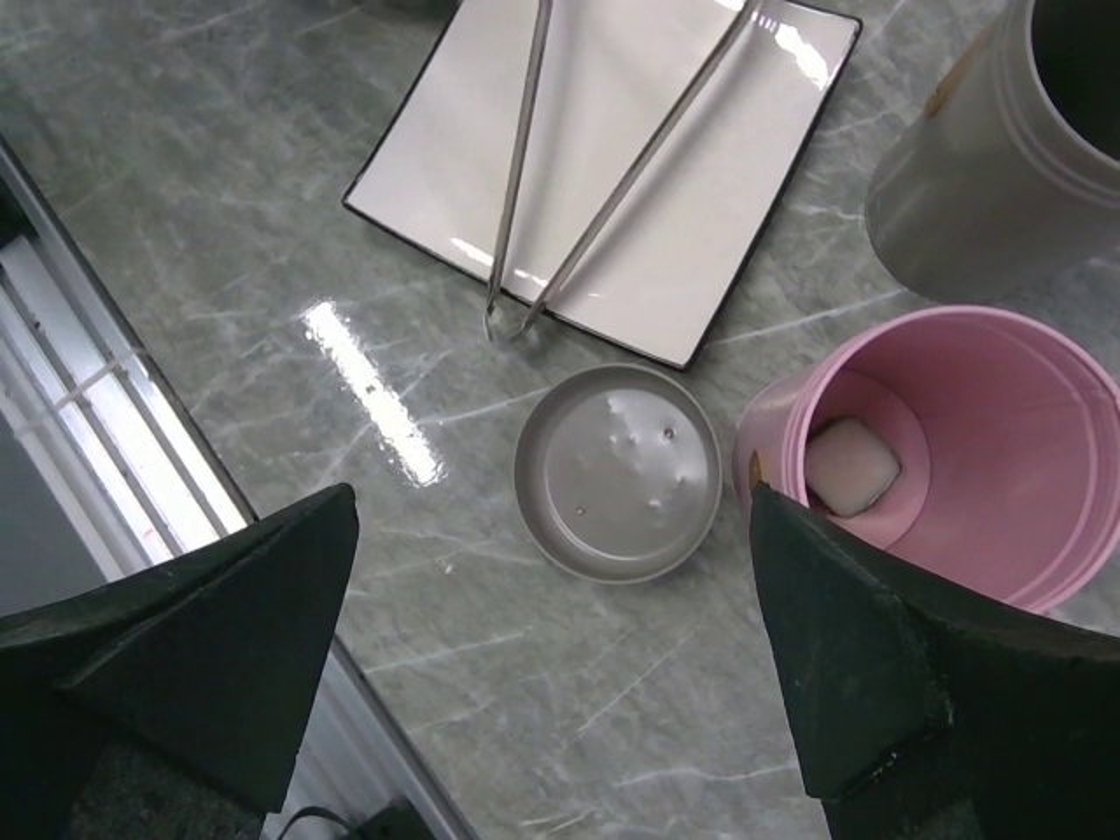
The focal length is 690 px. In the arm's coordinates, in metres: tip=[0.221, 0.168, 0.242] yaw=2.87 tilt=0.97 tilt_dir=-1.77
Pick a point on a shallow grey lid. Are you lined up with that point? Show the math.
Shallow grey lid: at (616, 462)
Where the gripper would land if lowered vertically: (607, 489)
Error right in the image ~ 0.005 m
Error up in the image ~ 0.014 m
Image right, in the arm's axes = (cos(yaw), sin(yaw)) = (cos(2.87), sin(2.87)) = (-0.963, 0.268)
Image up, in the arm's axes = (-sin(yaw), cos(yaw)) = (-0.268, -0.963)
Move = error right * image right + error up * image up = 0.005 * (-0.963, 0.268) + 0.014 * (-0.268, -0.963) = (-0.009, -0.012) m
New position = tip + move = (0.221, 0.168) + (-0.009, -0.012) = (0.212, 0.156) m
Length of the move = sqrt((-0.009)**2 + (-0.012)**2) = 0.015 m
Lined up (within 0.02 m)? 0.015 < 0.02, so yes
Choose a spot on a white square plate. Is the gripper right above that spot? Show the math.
White square plate: at (648, 289)
Where the gripper would land if lowered vertically: (607, 489)
Error right in the image ~ 0.022 m
Error up in the image ~ 0.107 m
Image right, in the arm's axes = (cos(yaw), sin(yaw)) = (cos(2.87), sin(2.87)) = (-0.963, 0.268)
Image up, in the arm's axes = (-sin(yaw), cos(yaw)) = (-0.268, -0.963)
Move = error right * image right + error up * image up = 0.022 * (-0.963, 0.268) + 0.107 * (-0.268, -0.963) = (-0.050, -0.097) m
New position = tip + move = (0.221, 0.168) + (-0.050, -0.097) = (0.171, 0.071) m
Length of the move = sqrt((-0.050)**2 + (-0.097)**2) = 0.109 m
Lined up (within 0.02 m)? 0.109 >= 0.02, so no
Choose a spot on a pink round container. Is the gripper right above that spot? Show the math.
Pink round container: at (998, 415)
Where the gripper would land if lowered vertically: (607, 489)
Error right in the image ~ 0.165 m
Error up in the image ~ 0.031 m
Image right, in the arm's axes = (cos(yaw), sin(yaw)) = (cos(2.87), sin(2.87)) = (-0.963, 0.268)
Image up, in the arm's axes = (-sin(yaw), cos(yaw)) = (-0.268, -0.963)
Move = error right * image right + error up * image up = 0.165 * (-0.963, 0.268) + 0.031 * (-0.268, -0.963) = (-0.167, 0.014) m
New position = tip + move = (0.221, 0.168) + (-0.167, 0.014) = (0.054, 0.182) m
Length of the move = sqrt((-0.167)**2 + 0.014**2) = 0.168 m
Lined up (within 0.02 m)? 0.168 >= 0.02, so no
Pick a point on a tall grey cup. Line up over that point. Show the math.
Tall grey cup: at (993, 196)
Where the gripper would land if lowered vertically: (607, 489)
Error right in the image ~ 0.159 m
Error up in the image ~ 0.117 m
Image right, in the arm's axes = (cos(yaw), sin(yaw)) = (cos(2.87), sin(2.87)) = (-0.963, 0.268)
Image up, in the arm's axes = (-sin(yaw), cos(yaw)) = (-0.268, -0.963)
Move = error right * image right + error up * image up = 0.159 * (-0.963, 0.268) + 0.117 * (-0.268, -0.963) = (-0.184, -0.070) m
New position = tip + move = (0.221, 0.168) + (-0.184, -0.070) = (0.037, 0.098) m
Length of the move = sqrt((-0.184)**2 + (-0.070)**2) = 0.197 m
Lined up already (within 0.02 m)? 0.197 >= 0.02, so no
